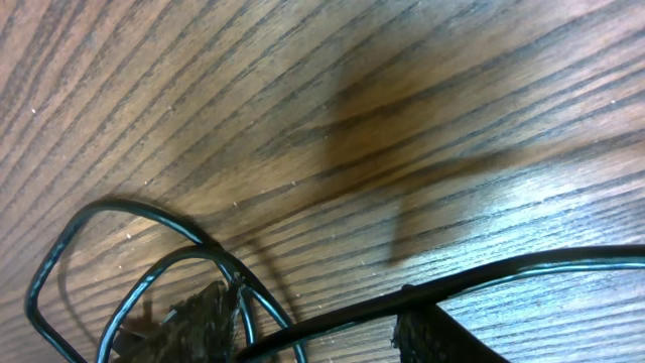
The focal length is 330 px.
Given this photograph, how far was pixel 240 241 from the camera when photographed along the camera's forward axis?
12.1 centimetres

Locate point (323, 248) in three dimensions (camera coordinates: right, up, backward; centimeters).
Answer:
(0.1, -2.4, -11.3)

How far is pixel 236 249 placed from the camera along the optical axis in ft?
0.403

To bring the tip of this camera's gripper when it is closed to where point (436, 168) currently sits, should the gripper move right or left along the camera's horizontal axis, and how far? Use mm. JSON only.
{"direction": "right", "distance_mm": 34}

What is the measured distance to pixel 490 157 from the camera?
9.0 cm

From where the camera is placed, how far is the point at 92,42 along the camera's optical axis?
107 mm

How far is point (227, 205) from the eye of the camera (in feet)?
0.383

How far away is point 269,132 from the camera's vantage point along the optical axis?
0.337 feet

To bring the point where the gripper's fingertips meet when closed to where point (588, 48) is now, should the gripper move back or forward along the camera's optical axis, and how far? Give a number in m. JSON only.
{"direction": "back", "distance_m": 0.019}

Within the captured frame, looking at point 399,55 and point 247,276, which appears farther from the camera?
point 247,276

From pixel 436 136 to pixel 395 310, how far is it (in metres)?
0.050

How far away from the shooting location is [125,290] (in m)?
0.147

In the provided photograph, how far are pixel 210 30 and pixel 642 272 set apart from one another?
141 mm

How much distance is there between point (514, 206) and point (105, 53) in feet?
0.448

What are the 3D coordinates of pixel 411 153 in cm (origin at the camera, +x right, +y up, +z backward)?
(2.7, 0.8, -9.5)

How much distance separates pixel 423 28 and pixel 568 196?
0.197 feet

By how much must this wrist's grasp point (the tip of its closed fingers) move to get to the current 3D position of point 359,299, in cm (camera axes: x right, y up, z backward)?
(1.4, -0.8, -2.3)

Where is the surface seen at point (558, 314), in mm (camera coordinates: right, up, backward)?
(75, -42, -101)

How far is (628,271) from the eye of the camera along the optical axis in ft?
0.301

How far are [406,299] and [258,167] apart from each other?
60 millimetres

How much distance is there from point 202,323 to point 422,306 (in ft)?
0.163

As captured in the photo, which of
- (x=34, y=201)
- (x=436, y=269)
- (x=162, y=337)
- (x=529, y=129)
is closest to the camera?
(x=162, y=337)

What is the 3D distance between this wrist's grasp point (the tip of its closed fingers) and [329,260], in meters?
0.021

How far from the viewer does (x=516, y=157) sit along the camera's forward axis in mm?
88

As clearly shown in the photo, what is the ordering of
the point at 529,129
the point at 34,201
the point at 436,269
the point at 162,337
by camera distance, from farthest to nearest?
the point at 34,201 → the point at 436,269 → the point at 529,129 → the point at 162,337

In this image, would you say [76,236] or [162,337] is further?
[76,236]
